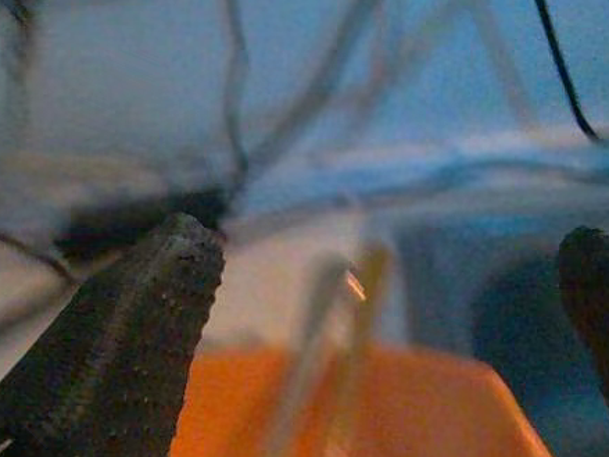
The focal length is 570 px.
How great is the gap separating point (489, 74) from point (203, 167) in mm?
255

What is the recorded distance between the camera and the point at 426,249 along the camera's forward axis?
0.411m

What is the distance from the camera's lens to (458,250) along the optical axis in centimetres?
41.6

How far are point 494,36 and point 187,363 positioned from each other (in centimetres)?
41.3

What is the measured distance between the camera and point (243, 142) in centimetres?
48.7

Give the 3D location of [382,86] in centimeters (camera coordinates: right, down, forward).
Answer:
(6.4, -11.6, 45.5)

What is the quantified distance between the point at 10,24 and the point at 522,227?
0.424 metres

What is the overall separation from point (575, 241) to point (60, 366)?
3.21 inches

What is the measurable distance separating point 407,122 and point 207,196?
0.182 metres

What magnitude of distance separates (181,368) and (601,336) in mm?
67

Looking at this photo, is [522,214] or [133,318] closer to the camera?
[133,318]

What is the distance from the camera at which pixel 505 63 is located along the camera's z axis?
17.23 inches

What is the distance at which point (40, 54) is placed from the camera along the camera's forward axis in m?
0.453

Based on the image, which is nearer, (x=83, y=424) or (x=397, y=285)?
(x=83, y=424)

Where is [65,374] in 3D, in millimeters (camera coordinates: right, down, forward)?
(-26, 16, 64)

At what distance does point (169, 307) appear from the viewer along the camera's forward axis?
8.2 centimetres

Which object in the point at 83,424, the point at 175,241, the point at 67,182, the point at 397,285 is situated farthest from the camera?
the point at 67,182

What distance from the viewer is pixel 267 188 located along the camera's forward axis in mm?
494

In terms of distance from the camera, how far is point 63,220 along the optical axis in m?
0.490

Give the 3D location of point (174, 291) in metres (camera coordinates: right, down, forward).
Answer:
(-0.019, 0.009, 0.084)

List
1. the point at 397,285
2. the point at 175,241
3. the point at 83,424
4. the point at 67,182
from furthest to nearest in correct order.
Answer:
1. the point at 67,182
2. the point at 397,285
3. the point at 175,241
4. the point at 83,424

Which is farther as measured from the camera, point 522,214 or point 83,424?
point 522,214

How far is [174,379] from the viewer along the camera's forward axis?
0.276 ft
